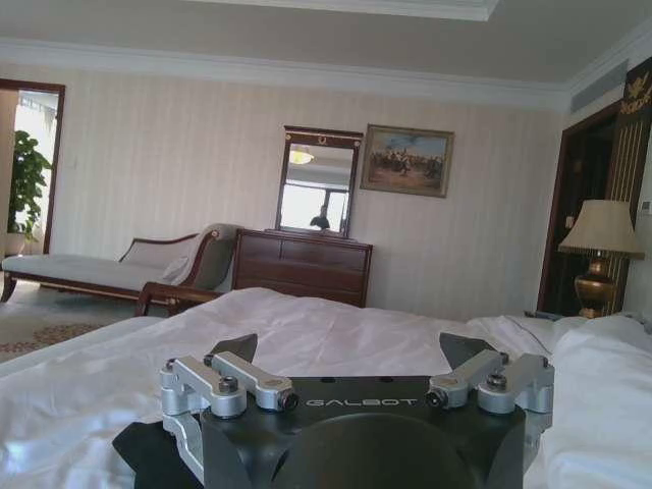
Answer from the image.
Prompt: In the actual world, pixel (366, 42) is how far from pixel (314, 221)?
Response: approx. 1.56 m

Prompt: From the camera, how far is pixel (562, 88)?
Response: approx. 3.49 m

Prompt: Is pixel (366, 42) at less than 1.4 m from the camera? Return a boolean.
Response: false

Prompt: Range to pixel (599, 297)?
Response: approx. 2.31 m

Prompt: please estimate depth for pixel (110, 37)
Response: approx. 3.59 m

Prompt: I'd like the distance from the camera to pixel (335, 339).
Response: approx. 1.18 m

